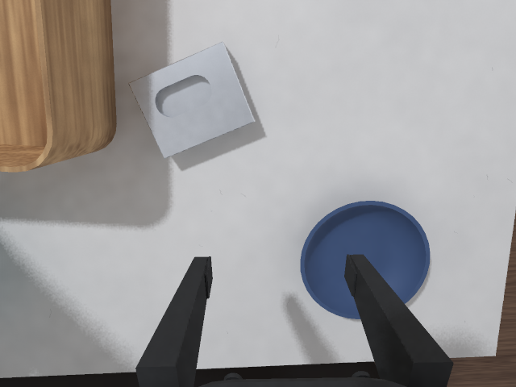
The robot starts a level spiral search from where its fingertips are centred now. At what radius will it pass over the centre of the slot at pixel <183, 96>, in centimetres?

9.9

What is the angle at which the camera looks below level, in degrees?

75

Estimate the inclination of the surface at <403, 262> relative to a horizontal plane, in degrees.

38

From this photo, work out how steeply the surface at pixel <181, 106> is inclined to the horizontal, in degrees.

0

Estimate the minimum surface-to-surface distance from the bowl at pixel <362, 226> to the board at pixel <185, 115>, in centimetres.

8.0

